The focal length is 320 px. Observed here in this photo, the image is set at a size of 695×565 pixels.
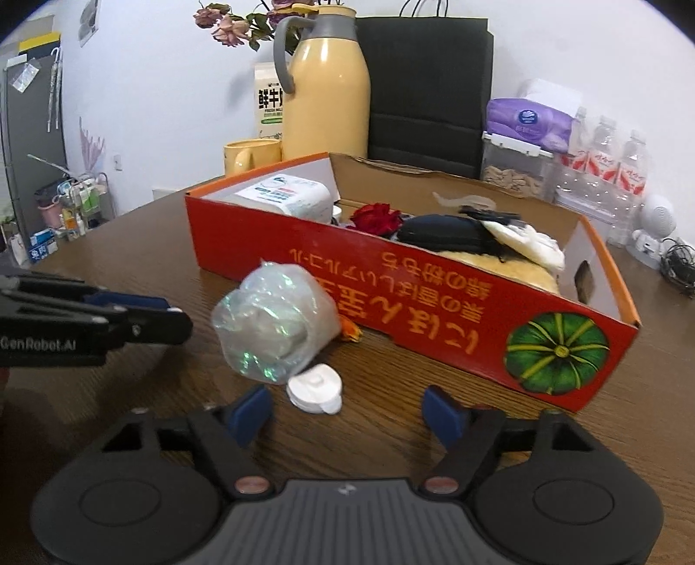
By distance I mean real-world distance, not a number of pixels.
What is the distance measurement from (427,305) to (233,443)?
5.05 inches

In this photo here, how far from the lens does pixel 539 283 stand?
16.4cm

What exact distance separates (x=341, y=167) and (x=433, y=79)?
9.42 inches

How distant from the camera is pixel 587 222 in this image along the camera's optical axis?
0.247m

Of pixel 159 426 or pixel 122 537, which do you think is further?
pixel 159 426

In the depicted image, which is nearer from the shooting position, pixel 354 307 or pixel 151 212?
pixel 354 307

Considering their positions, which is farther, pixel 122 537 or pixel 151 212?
pixel 151 212

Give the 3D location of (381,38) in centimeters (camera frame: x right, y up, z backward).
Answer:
(5.6, 48.0, -40.7)

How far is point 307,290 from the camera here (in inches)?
6.32

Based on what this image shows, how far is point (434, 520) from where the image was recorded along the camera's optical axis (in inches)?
1.81

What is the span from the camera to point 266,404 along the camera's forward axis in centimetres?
12.7

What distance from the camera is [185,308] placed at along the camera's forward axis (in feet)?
0.735

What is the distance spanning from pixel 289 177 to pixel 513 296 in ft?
0.660

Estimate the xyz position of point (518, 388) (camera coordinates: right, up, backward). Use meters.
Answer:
(0.101, -0.045, -0.170)

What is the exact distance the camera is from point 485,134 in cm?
41.0

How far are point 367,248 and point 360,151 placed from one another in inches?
14.25

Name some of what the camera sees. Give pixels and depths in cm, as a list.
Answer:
- white lid (316,388): 16.1 cm
- box (435,312): 17.2 cm

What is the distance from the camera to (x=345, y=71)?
0.367 metres
